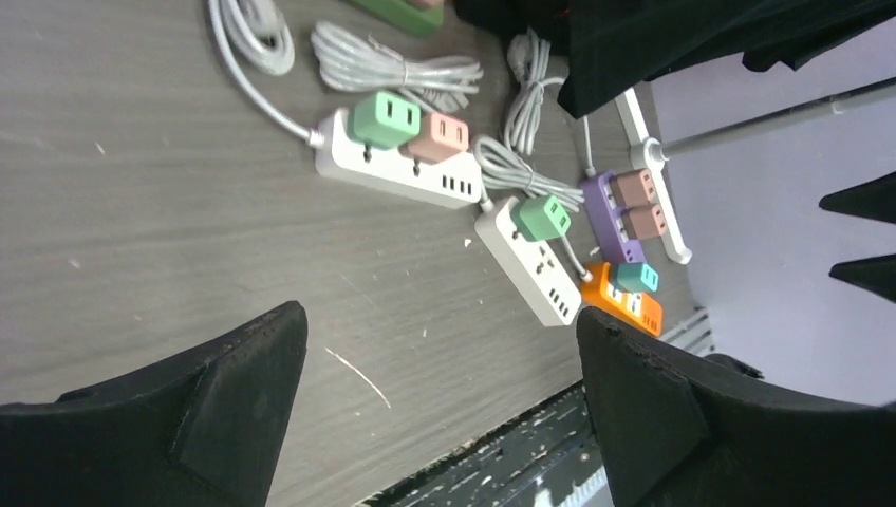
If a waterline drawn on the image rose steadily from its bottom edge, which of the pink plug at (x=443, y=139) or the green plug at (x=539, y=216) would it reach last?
the pink plug
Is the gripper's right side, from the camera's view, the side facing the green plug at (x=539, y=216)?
yes
